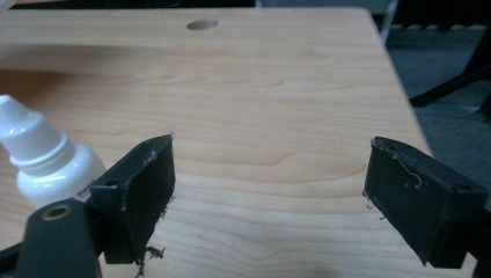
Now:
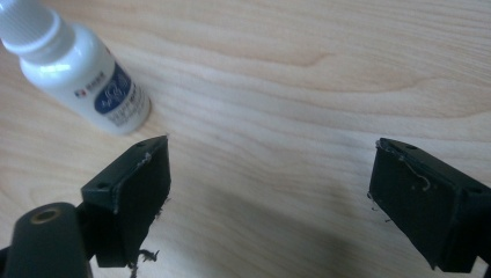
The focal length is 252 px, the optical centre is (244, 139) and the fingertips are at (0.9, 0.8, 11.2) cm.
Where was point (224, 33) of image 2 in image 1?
[200, 145]
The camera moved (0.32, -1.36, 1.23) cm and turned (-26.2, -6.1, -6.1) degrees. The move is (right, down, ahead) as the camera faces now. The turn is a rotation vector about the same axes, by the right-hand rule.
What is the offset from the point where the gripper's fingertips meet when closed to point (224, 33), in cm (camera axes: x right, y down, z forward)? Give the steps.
Match in image 1: (200, 145)
Lens distortion: small, but the shift is too small to rely on once the turn is undone
Estimated depth ~ 15.8 cm
Right of the camera = (x - centre x) * depth / focal length = (224 - 244) * 15.8 / 252 = -1.3 cm
Down from the camera = (y - centre y) * depth / focal length = (33 - 139) * 15.8 / 252 = -6.6 cm
Offset = (right, down, depth) - fingertips = (-1.3, -6.6, 15.8) - (0.9, 0.8, 11.2) = (-2.2, -7.4, 4.6) cm
Is that point where the fingertips would close? no
